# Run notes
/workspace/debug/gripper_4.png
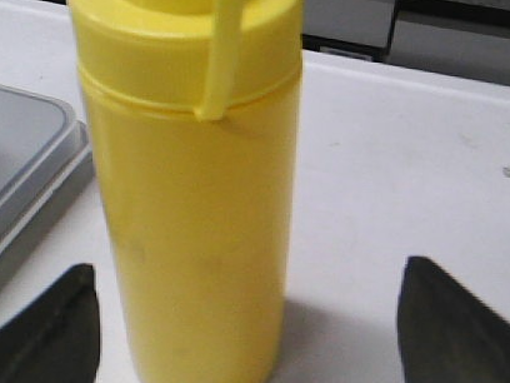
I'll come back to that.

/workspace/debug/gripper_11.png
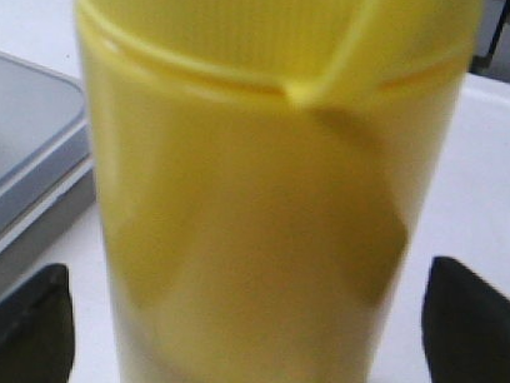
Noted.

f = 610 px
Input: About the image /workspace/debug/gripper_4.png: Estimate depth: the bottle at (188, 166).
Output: 0.159 metres
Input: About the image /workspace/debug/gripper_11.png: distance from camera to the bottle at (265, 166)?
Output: 0.085 metres
